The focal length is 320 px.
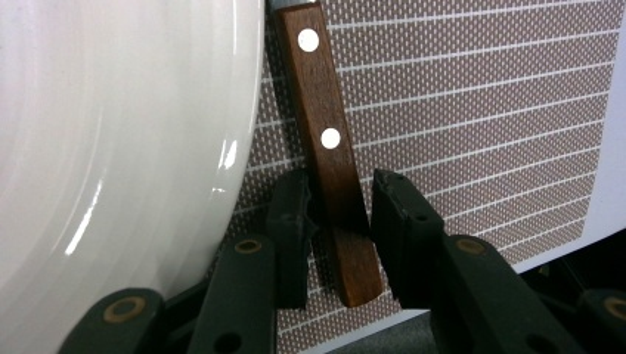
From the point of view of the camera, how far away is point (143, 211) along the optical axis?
0.205 ft

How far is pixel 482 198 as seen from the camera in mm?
136

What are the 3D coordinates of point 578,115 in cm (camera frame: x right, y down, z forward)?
(11.9, -2.7, 14.3)

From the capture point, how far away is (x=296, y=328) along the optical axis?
122 mm

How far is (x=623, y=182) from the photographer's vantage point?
0.17m

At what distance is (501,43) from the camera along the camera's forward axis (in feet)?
0.39

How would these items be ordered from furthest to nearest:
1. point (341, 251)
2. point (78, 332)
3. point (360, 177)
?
point (360, 177) > point (341, 251) > point (78, 332)

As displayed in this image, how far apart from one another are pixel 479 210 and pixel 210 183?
11.9cm

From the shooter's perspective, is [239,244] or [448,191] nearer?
[239,244]

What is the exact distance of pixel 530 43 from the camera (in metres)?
0.12

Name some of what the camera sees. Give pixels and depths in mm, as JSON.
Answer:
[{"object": "striped mat", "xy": [479, 111], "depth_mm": 124}, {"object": "knife handle", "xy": [331, 158], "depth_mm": 85}, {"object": "plate", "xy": [111, 148], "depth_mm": 61}]

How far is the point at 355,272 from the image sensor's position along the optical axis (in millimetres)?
95

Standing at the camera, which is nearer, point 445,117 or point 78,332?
point 78,332

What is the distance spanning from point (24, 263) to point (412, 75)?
11.5 cm

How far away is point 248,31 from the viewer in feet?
0.19

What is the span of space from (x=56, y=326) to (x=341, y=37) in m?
0.10

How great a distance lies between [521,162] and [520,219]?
28 mm

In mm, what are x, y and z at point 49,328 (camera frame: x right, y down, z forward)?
(-52, 30, 63)
